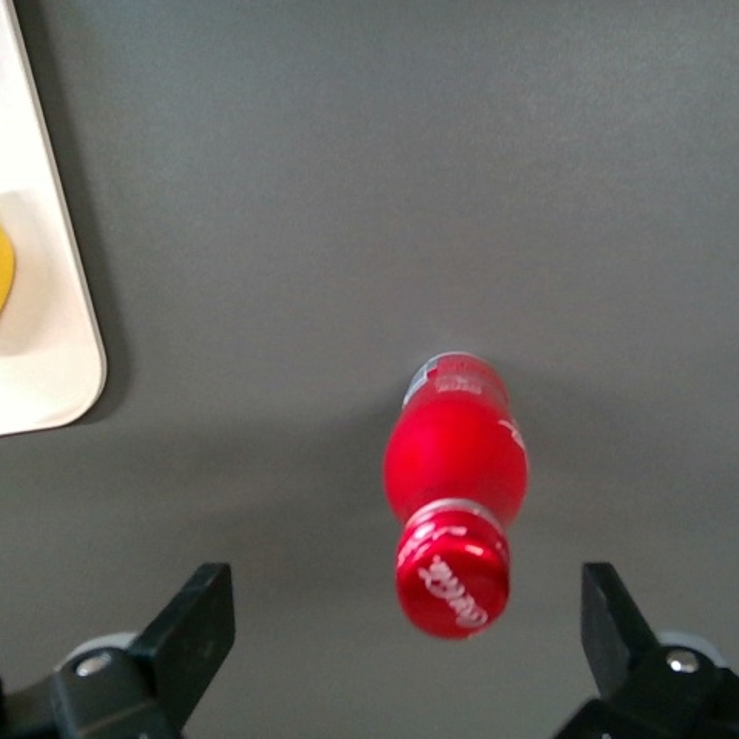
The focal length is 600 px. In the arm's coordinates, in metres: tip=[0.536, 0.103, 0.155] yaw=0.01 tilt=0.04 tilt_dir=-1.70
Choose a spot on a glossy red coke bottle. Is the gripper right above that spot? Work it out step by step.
Glossy red coke bottle: at (456, 458)
Spot straight below the gripper: (401, 573)
Error right in the picture ≈ 0.015 m
Error up in the picture ≈ 0.022 m
Picture right, in the arm's axes = (cos(yaw), sin(yaw)) = (cos(0.01), sin(0.01)) = (1.000, 0.010)
Picture up, in the arm's axes = (-sin(yaw), cos(yaw)) = (-0.010, 1.000)
Move = error right · picture right + error up · picture up = 0.015 · (1.000, 0.010) + 0.022 · (-0.010, 1.000) = (0.015, 0.022) m
Goal = tip + move = (0.536, 0.103) + (0.015, 0.022) = (0.551, 0.125) m
Length of the move = √(0.015² + 0.022²) = 0.027 m
Lined up (within 0.02 m)? 0.027 ≥ 0.02, so no
